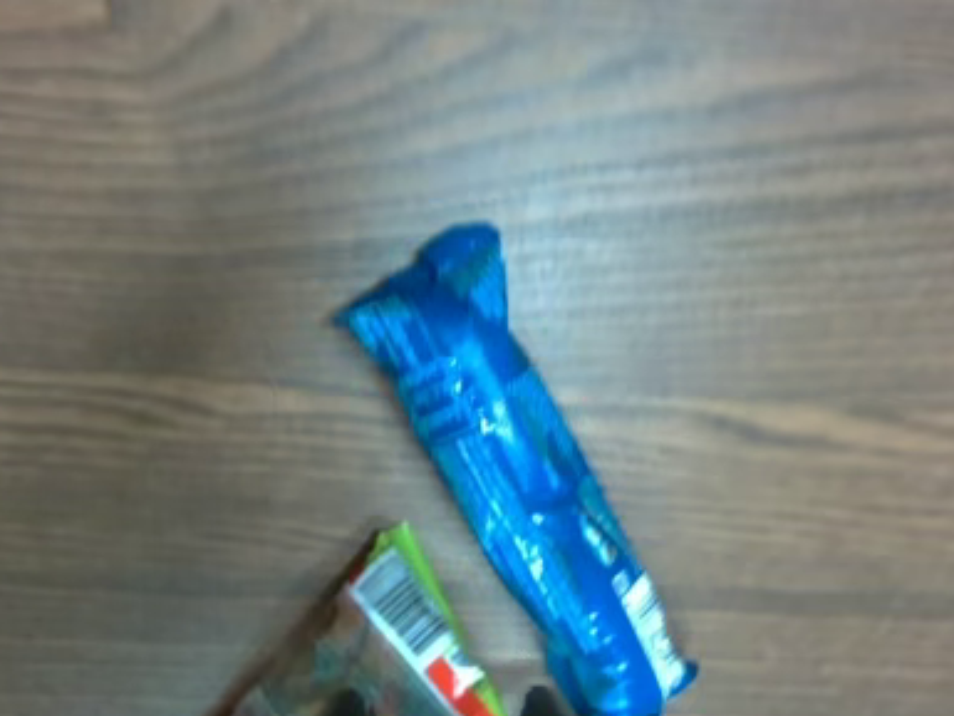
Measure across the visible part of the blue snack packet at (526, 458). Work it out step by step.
Real size ≈ 16.8 cm
Edge pixels: (412, 265), (667, 698)
Size in the image = sqrt((667 - 412)^2 + (698 - 265)^2) = 503 px
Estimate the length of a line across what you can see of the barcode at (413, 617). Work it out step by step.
Real size ≈ 3.7 cm
Edge pixels: (370, 568), (442, 650)
Size in the image = sqrt((442 - 370)^2 + (650 - 568)^2) = 109 px
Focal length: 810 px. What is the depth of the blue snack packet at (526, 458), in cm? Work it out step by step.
Distance from the camera = focal length * real size / size in the image = 810 * 16.8 / 503 = 27.1 cm
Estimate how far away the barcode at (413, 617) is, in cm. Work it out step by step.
Distance from the camera = focal length * real size / size in the image = 810 * 3.7 / 109 = 27.5 cm
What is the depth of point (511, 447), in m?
0.254
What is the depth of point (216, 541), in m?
0.290
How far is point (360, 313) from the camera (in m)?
0.255
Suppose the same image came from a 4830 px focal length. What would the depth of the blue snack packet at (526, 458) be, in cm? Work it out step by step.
Distance from the camera = focal length * real size / size in the image = 4830 * 16.8 / 503 = 161.3 cm
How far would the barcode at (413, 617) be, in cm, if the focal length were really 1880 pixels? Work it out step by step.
Distance from the camera = focal length * real size / size in the image = 1880 * 3.7 / 109 = 63.8 cm
